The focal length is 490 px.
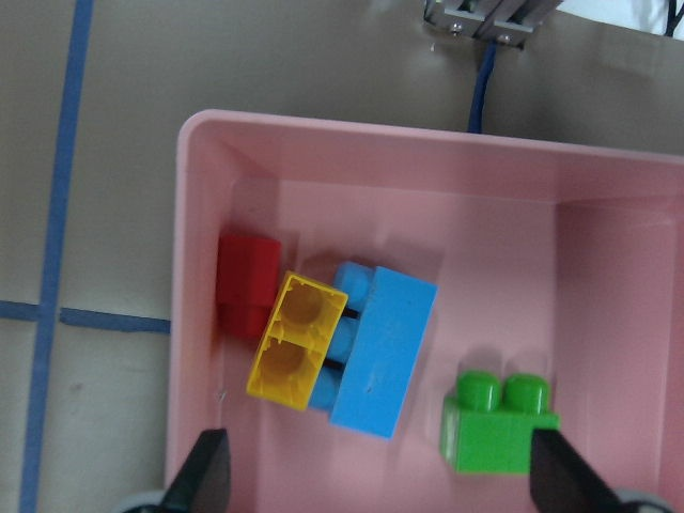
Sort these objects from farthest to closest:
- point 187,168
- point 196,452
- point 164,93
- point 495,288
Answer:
point 495,288
point 164,93
point 187,168
point 196,452

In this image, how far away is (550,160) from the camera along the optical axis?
0.26 metres

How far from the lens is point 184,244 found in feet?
0.72

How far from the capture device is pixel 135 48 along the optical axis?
32.2 cm

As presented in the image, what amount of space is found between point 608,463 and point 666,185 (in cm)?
20.5

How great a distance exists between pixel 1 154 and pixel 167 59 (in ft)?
0.40

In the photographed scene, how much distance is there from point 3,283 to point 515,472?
1.146 ft

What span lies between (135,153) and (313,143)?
0.14 m

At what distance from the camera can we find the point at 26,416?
31.8cm

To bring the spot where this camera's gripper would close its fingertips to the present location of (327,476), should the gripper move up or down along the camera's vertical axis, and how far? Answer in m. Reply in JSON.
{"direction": "down", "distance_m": 0.093}

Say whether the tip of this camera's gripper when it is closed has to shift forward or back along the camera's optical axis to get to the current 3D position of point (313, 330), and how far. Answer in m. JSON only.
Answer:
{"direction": "forward", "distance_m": 0.127}

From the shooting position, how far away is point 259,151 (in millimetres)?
267

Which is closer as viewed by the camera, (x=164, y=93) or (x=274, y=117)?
(x=274, y=117)

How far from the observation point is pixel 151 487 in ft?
1.07

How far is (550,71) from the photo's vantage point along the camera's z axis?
1.164ft

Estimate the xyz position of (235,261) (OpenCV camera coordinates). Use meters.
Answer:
(-0.066, 0.003, 0.296)

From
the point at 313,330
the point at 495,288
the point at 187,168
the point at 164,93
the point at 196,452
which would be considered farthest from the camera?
the point at 495,288

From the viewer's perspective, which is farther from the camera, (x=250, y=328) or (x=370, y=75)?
(x=370, y=75)

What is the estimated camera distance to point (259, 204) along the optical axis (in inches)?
12.91

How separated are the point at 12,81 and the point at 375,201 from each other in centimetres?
24.6

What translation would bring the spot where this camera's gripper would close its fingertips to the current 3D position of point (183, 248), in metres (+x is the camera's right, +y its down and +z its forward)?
(-0.084, -0.062, 0.057)

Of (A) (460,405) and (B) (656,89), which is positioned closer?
(A) (460,405)

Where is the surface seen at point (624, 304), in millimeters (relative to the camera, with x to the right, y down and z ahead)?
(204, 36, 363)

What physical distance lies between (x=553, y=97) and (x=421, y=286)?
17.7 centimetres

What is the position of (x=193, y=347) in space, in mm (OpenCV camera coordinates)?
(-75, 45, 243)

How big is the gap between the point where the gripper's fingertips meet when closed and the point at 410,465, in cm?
20.8

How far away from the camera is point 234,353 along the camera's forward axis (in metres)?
0.32
